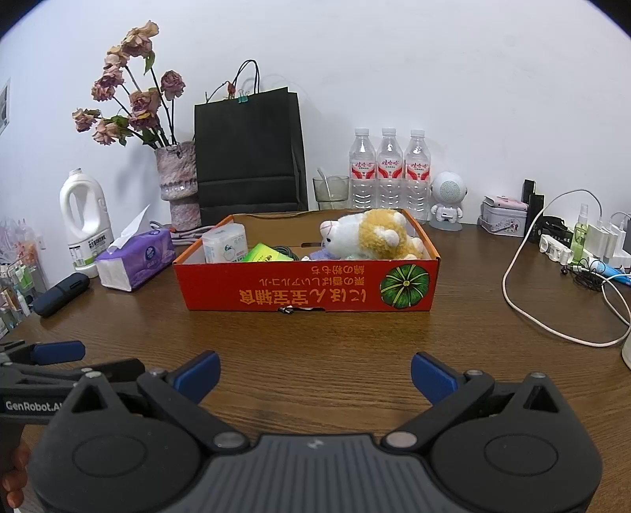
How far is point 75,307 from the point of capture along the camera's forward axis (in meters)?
0.40

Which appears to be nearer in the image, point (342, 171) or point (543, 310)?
point (543, 310)

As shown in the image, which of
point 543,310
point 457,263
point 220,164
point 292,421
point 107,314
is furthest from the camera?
point 220,164

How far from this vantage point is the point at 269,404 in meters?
0.24

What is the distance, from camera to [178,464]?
44 millimetres

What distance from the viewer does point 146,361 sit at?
288 mm

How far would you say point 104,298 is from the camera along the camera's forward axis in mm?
425

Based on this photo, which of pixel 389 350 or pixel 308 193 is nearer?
pixel 389 350

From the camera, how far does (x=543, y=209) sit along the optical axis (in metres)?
0.51

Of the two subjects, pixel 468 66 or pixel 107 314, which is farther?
pixel 468 66

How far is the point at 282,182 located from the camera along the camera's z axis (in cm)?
61.6

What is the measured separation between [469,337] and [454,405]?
268 millimetres

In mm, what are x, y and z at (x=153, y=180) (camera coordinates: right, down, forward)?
(-537, -336, 808)

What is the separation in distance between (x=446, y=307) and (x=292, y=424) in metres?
0.24

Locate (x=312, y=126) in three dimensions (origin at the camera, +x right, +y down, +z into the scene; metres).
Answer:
(-0.011, -0.387, 0.648)

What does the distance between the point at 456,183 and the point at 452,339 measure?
43.1 centimetres

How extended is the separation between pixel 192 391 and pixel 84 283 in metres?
0.55

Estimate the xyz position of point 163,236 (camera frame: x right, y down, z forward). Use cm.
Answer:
(-29.4, -9.0, 49.9)

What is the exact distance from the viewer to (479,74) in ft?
1.59

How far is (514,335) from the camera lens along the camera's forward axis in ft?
0.95

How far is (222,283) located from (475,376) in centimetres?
31.6

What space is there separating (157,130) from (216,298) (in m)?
0.55

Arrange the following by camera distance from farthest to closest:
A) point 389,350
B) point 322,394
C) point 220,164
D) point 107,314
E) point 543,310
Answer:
point 220,164 → point 107,314 → point 543,310 → point 389,350 → point 322,394
